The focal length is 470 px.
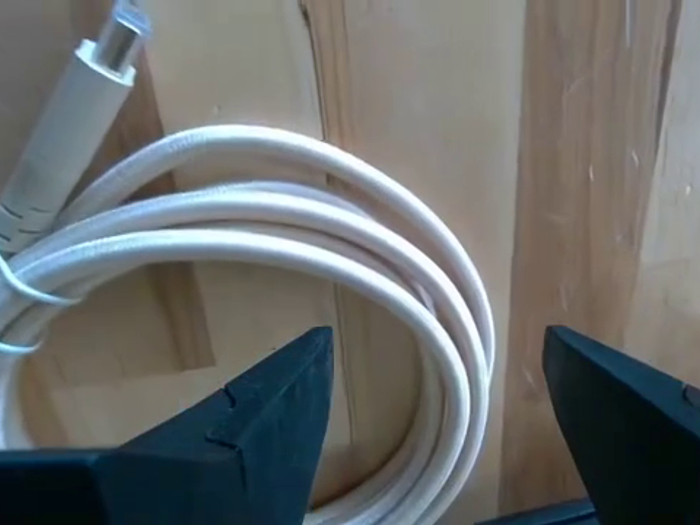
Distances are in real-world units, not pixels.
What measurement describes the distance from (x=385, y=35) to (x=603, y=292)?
109 millimetres

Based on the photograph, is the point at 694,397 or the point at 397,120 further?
the point at 397,120

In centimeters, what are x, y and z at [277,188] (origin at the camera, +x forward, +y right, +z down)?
(11.6, -1.7, -1.8)

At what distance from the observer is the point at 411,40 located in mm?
117

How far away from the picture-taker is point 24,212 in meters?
0.105

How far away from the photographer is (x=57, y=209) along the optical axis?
10.7 cm

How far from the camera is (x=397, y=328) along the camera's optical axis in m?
0.139

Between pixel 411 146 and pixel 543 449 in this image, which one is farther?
pixel 543 449

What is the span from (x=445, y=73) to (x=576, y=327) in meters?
0.098

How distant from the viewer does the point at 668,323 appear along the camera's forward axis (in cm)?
16.4

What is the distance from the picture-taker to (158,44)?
0.365 feet

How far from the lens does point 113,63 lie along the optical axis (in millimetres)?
94

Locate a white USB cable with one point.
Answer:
(218,219)

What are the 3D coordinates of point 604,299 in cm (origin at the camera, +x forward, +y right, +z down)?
(15.5, 8.9, 1.3)

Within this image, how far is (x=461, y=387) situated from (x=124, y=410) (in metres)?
0.097

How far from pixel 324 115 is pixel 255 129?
18 millimetres

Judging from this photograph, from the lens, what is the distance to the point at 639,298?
0.157 m

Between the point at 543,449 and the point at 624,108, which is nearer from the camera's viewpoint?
the point at 624,108
